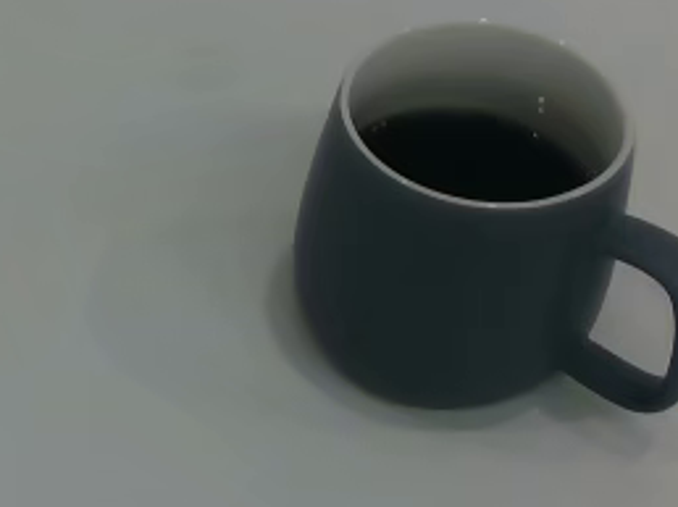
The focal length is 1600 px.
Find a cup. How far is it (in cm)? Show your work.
Pixel: (448, 300)
Endpoints: (500, 397), (509, 29)
Size in the image = sqrt((509 - 500)^2 + (397 - 29)^2) = 368 px
Actual size: about 11.0 cm
Depth = focal length * actual size / size in the image = 1600 * 11.0 / 368 = 47.8 cm
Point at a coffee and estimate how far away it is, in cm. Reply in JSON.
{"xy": [476, 156], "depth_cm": 49.6}
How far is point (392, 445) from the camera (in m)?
0.480
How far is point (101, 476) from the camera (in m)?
0.473
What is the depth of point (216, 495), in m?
0.468
